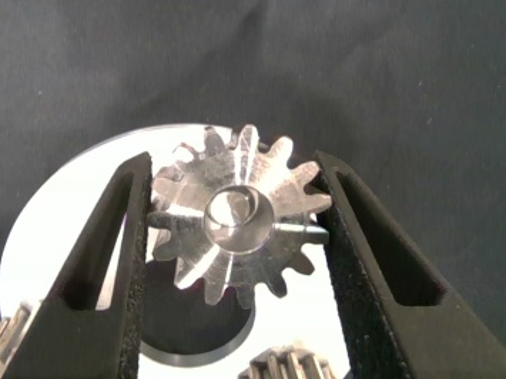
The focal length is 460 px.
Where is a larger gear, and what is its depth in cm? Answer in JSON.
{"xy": [235, 207], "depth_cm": 10.3}
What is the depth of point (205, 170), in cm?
10.1
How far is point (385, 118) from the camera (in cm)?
15.2
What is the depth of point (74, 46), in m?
0.144
